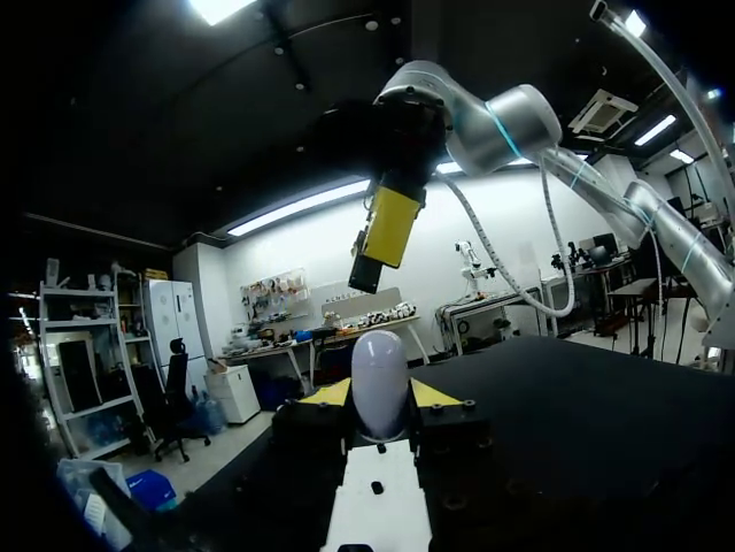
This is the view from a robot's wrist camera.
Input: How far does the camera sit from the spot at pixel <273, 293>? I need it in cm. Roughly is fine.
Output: 329
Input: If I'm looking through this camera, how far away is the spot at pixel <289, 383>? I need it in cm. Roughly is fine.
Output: 259
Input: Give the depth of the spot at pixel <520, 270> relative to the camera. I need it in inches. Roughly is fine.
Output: 115
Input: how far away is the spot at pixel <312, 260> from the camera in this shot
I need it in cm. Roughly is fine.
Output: 330
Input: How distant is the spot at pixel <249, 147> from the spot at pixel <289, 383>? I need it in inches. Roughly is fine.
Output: 120
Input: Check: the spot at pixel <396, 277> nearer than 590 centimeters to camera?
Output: yes
